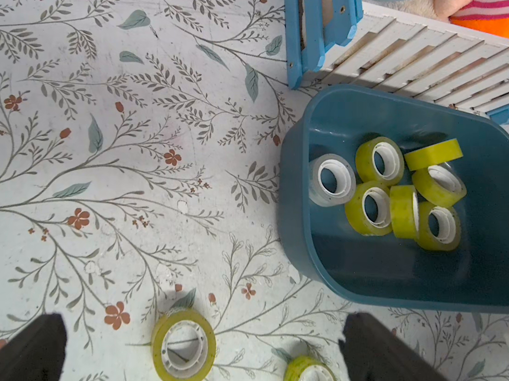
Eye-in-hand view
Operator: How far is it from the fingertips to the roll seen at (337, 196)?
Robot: Roughly 23.0 cm.
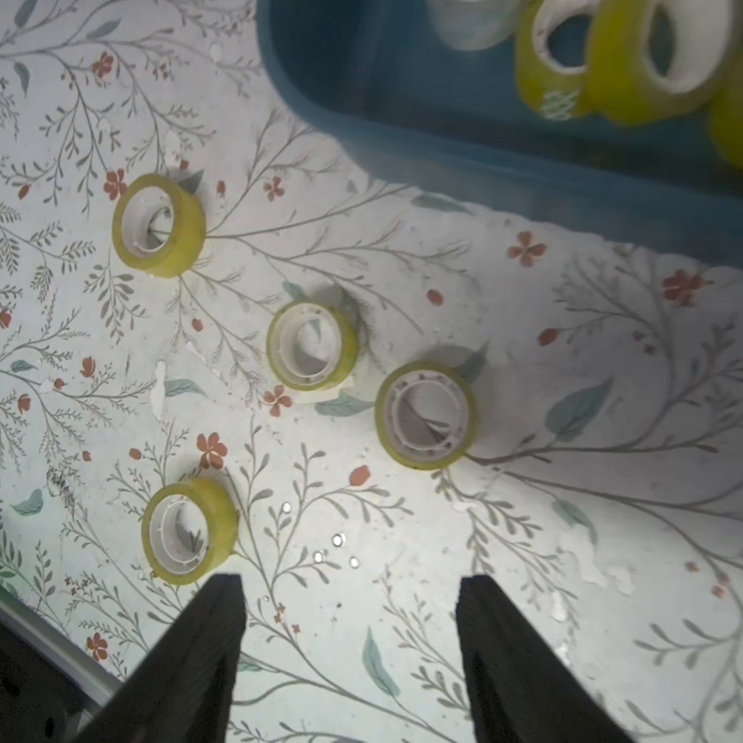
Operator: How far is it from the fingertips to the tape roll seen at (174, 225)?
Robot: Roughly 19.5 cm.
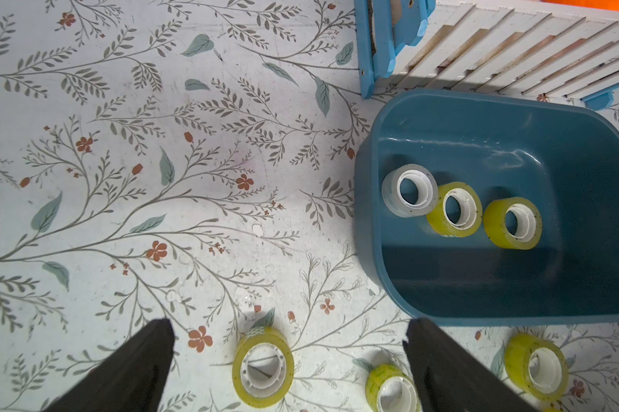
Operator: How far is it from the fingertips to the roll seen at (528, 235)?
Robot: Roughly 27.8 cm.
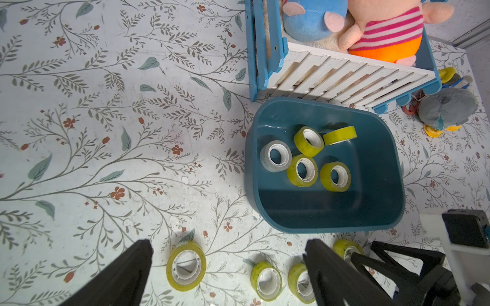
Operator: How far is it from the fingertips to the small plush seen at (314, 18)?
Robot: Roughly 28.7 cm.
